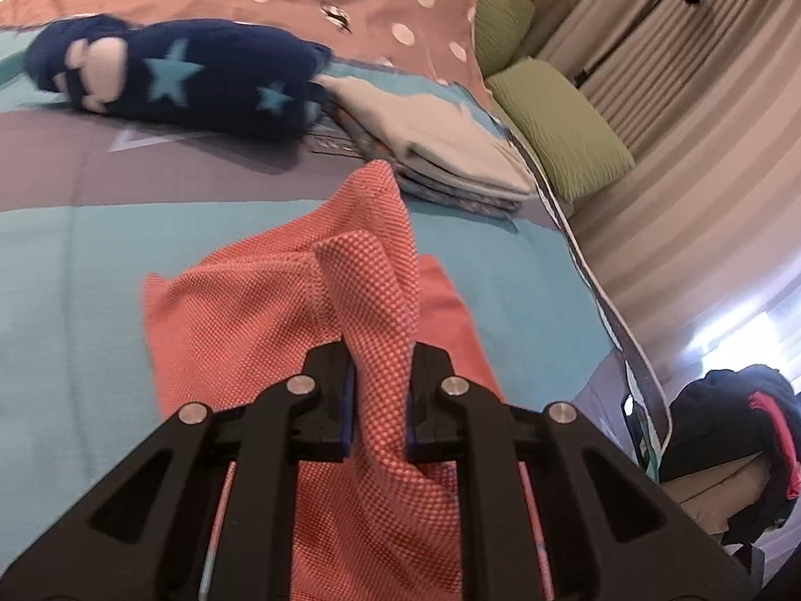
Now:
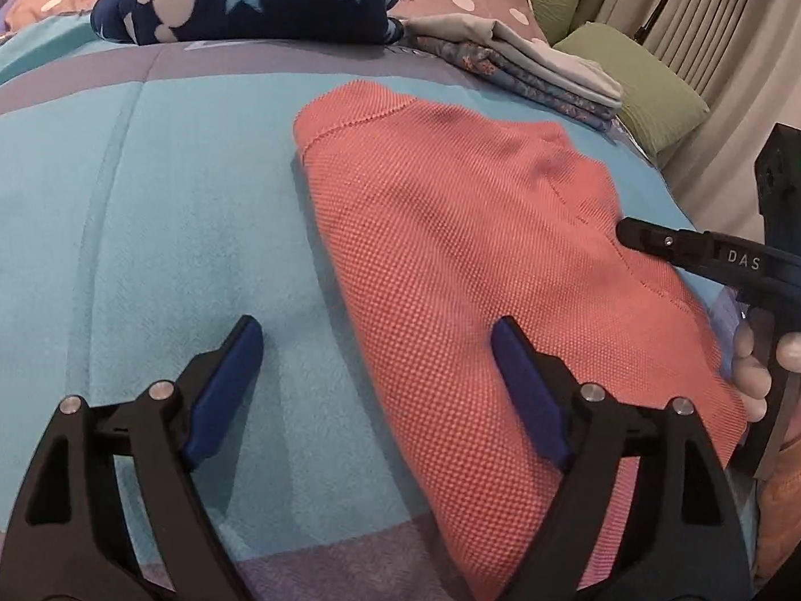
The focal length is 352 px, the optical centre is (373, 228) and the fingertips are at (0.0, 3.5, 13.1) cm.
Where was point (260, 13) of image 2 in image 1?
[185, 109]
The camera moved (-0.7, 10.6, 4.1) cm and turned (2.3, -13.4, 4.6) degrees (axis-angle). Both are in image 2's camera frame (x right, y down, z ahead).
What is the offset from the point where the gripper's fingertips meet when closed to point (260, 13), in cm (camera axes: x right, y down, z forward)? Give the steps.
Match in image 1: (185, 109)
Lens distortion: too large to triangulate
Depth ≈ 25.1 cm
Right of the camera ≈ -9.8 cm
Down from the camera ≈ -18.6 cm
Offset = (right, down, depth) − fingertips = (-9.8, -18.6, 25.1) − (0.0, 3.5, 13.1) = (-9.8, -22.1, 12.0) cm
Is that point where the fingertips would close? no
